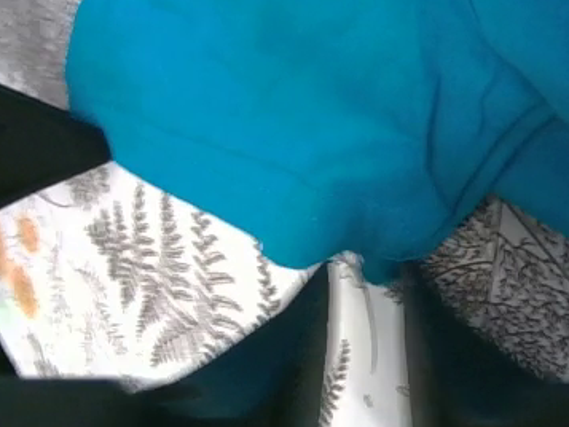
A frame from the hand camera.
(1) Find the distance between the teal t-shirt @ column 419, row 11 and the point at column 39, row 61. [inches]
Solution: Approximately 8.1 inches
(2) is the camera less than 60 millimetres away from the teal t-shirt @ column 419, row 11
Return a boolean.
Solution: False
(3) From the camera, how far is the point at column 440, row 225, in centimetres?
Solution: Approximately 13.4 centimetres
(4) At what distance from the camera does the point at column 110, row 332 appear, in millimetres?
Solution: Approximately 281 millimetres
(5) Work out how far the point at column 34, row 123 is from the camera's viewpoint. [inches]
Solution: Approximately 8.5 inches
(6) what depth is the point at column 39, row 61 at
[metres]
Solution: Approximately 0.274 metres
